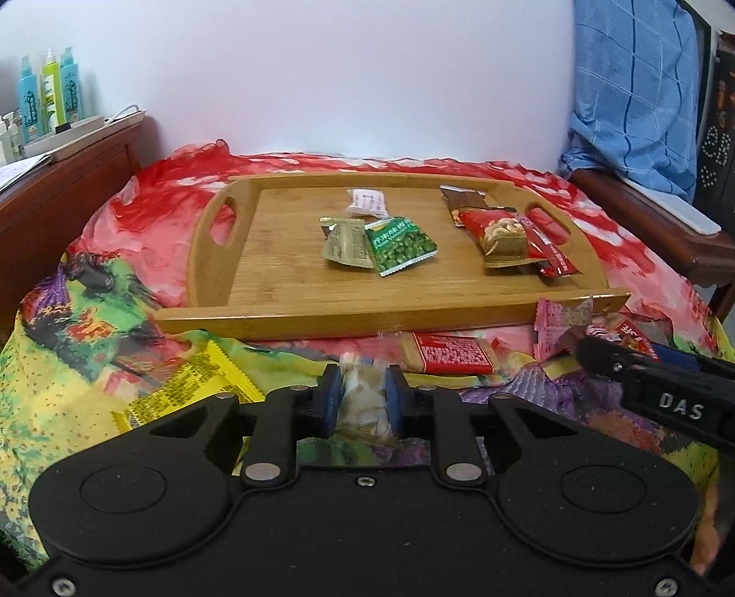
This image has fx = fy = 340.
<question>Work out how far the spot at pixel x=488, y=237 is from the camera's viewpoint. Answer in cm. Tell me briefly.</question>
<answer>Its depth is about 27.4 cm.</answer>
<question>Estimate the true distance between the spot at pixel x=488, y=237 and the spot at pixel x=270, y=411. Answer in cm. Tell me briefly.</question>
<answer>About 24.1 cm apart.</answer>
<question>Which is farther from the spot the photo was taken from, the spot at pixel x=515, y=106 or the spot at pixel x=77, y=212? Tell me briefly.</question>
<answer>Looks like the spot at pixel x=515, y=106.</answer>
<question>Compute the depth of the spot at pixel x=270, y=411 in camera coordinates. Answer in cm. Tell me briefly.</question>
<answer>Roughly 8.5 cm from the viewpoint.</answer>
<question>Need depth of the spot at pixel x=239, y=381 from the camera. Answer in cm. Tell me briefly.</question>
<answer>About 18.2 cm from the camera.</answer>
